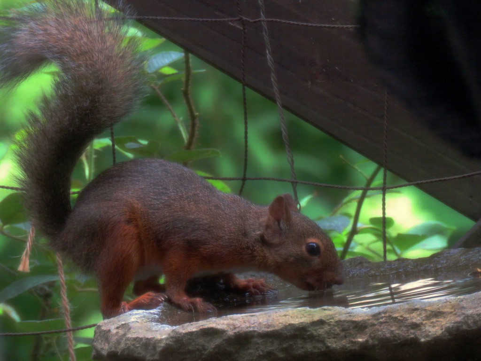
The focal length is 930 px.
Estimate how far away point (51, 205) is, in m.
0.687
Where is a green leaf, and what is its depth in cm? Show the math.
Pixel: (192, 155)
Opposite edges: (165, 158), (219, 152)
Apparent size = sqrt((219 - 165)^2 + (158 - 152)^2) = 54 px
Actual size: about 4.6 cm
Distance from the camera = focal length * actual size / apparent size = 930 * 4.6 / 54 = 79.2 cm
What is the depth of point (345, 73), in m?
0.752
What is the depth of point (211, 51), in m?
0.753
